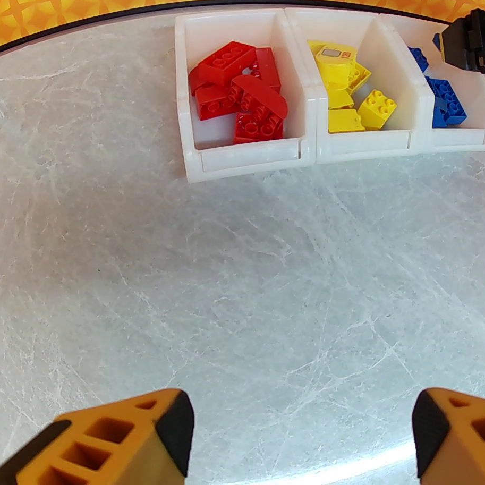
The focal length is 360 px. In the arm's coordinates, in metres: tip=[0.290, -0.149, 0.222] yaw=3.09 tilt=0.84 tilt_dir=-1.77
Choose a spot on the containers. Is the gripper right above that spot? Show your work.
Containers: at (306, 150)
Spot straight below the gripper: (235, 365)
Gap right in the image: about 0.056 m
Gap up in the image: about 0.190 m
Image right, in the arm's axes = (cos(yaw), sin(yaw)) = (cos(3.09), sin(3.09)) = (-0.999, 0.052)
Image up, in the arm's axes = (-sin(yaw), cos(yaw)) = (-0.052, -0.999)
Move = gap right * image right + gap up * image up = 0.056 * (-0.999, 0.052) + 0.190 * (-0.052, -0.999) = (-0.066, -0.187) m
New position = tip + move = (0.290, -0.149) + (-0.066, -0.187) = (0.224, -0.336) m
Distance to move = sqrt((-0.066)^2 + (-0.187)^2) = 0.198 m
Lined up (within 0.02 m)? 0.198 >= 0.02, so no
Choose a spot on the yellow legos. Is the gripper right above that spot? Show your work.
Yellow legos: at (349, 100)
Spot straight below the gripper: (235, 365)
Gap right in the image: about 0.107 m
Gap up in the image: about 0.264 m
Image right, in the arm's axes = (cos(yaw), sin(yaw)) = (cos(3.09), sin(3.09)) = (-0.999, 0.052)
Image up, in the arm's axes = (-sin(yaw), cos(yaw)) = (-0.052, -0.999)
Move = gap right * image right + gap up * image up = 0.107 * (-0.999, 0.052) + 0.264 * (-0.052, -0.999) = (-0.121, -0.258) m
New position = tip + move = (0.290, -0.149) + (-0.121, -0.258) = (0.169, -0.407) m
Distance to move = sqrt((-0.121)^2 + (-0.258)^2) = 0.285 m
Lined up (within 0.02 m)? 0.285 >= 0.02, so no
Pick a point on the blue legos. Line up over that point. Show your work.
Blue legos: at (446, 103)
Spot straight below the gripper: (235, 365)
Gap right in the image: about 0.240 m
Gap up in the image: about 0.290 m
Image right, in the arm's axes = (cos(yaw), sin(yaw)) = (cos(3.09), sin(3.09)) = (-0.999, 0.052)
Image up, in the arm's axes = (-sin(yaw), cos(yaw)) = (-0.052, -0.999)
Move = gap right * image right + gap up * image up = 0.240 * (-0.999, 0.052) + 0.290 * (-0.052, -0.999) = (-0.255, -0.277) m
New position = tip + move = (0.290, -0.149) + (-0.255, -0.277) = (0.035, -0.426) m
Distance to move = sqrt((-0.255)^2 + (-0.277)^2) = 0.377 m
Lined up before moving (within 0.02 m)? 0.377 >= 0.02, so no
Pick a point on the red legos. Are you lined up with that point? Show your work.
Red legos: at (238, 96)
Spot straight below the gripper: (235, 365)
Gap right in the image: about -0.010 m
Gap up in the image: about 0.242 m
Image right, in the arm's axes = (cos(yaw), sin(yaw)) = (cos(3.09), sin(3.09)) = (-0.999, 0.052)
Image up, in the arm's axes = (-sin(yaw), cos(yaw)) = (-0.052, -0.999)
Move = gap right * image right + gap up * image up = -0.010 * (-0.999, 0.052) + 0.242 * (-0.052, -0.999) = (-0.003, -0.242) m
New position = tip + move = (0.290, -0.149) + (-0.003, -0.242) = (0.287, -0.391) m
Distance to move = sqrt((-0.003)^2 + (-0.242)^2) = 0.242 m
Lined up (within 0.02 m)? 0.242 >= 0.02, so no
